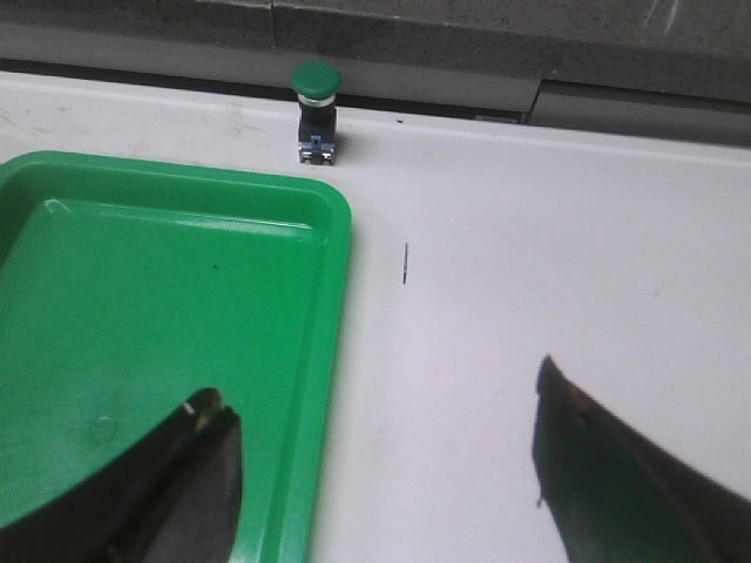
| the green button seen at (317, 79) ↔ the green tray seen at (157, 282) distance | 18.9 centimeters. |
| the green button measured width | 3.6 centimeters. |
